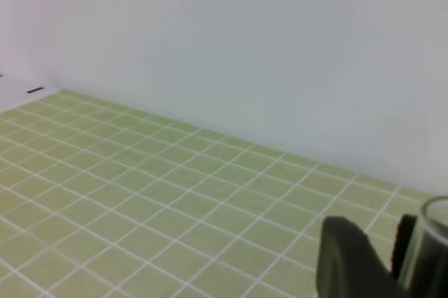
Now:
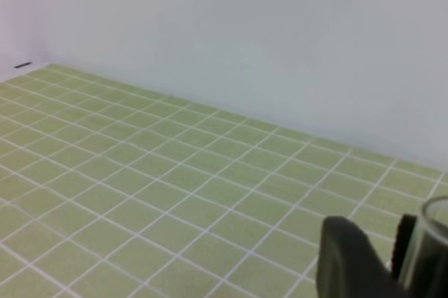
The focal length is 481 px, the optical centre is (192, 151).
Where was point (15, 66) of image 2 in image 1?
[27, 92]
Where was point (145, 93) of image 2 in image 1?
[154, 119]
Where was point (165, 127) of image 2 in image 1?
[173, 153]
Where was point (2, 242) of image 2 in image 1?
[19, 270]
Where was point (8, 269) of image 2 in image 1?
[24, 297]
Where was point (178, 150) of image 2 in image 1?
[187, 176]
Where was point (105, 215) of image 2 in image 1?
[117, 243]
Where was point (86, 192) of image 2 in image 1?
[98, 220]
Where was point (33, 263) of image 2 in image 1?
[49, 291]
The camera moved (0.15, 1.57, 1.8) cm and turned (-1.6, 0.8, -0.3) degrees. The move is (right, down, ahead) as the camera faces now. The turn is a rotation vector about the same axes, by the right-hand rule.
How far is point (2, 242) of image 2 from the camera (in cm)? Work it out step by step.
In image 1: (19, 270)
Lens distortion: small
With the camera's turn undone = (19, 270) rotated by (1.6, -0.8, 0.3) degrees = (12, 255)
Shift in y = 255 − 242 = 13 px
Pixels from centre = 255 − 151 = 104 px
Depth = (focal length × move down − pixels from centre × move ahead) / shift = (481 × 1.57 − 104 × 1.8) / 13 = (755.17 − 187.2) / 13 = 567.97 / 13 = 43.7 cm
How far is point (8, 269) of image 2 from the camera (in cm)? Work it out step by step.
In image 1: (24, 297)
Lens distortion: small
With the camera's turn undone = (24, 297) rotated by (1.6, -0.8, 0.3) degrees = (17, 282)
Shift in y = 282 − 269 = 13 px
Pixels from centre = 282 − 151 = 131 px
Depth = (focal length × move down − pixels from centre × move ahead) / shift = (481 × 1.57 − 131 × 1.8) / 13 = (755.17 − 235.8) / 13 = 519.37 / 13 = 40.0 cm
